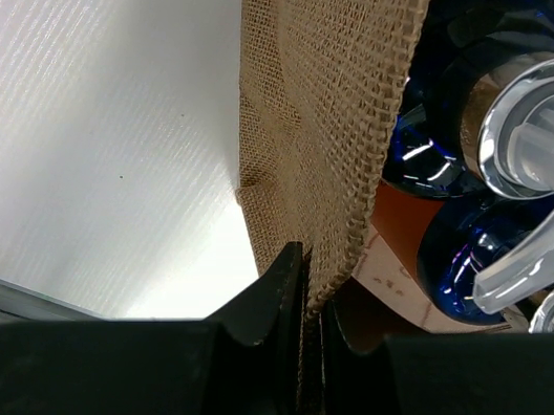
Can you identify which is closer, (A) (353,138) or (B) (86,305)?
(A) (353,138)

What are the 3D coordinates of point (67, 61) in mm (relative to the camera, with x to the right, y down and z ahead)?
(-96, -67, 193)

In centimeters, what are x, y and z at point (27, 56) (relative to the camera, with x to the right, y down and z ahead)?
(-11.2, -6.8, 18.9)

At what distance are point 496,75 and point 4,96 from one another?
0.21m

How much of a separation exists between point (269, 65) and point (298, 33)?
0.04m

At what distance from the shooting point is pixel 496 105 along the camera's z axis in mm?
64

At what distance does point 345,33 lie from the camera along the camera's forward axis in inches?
3.46

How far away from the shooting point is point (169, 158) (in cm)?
22.3

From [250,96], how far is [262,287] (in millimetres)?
116

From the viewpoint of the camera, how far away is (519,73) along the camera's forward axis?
2.49 inches

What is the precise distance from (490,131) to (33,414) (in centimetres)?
7.0

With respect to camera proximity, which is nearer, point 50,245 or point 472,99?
point 472,99

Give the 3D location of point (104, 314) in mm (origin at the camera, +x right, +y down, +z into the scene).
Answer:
(-107, 67, 262)

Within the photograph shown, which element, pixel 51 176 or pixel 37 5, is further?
pixel 51 176

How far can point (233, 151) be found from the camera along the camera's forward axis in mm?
228

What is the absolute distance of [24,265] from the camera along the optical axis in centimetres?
23.7

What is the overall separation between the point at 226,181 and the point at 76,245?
91 millimetres

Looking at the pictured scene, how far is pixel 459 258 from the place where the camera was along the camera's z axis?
11.1cm

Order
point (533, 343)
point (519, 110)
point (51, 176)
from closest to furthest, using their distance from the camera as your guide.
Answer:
point (533, 343) < point (519, 110) < point (51, 176)

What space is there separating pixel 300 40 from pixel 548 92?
0.250 feet

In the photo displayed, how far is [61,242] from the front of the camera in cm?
23.5

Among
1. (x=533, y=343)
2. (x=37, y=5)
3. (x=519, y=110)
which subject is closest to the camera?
(x=533, y=343)

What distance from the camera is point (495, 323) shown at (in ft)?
0.42
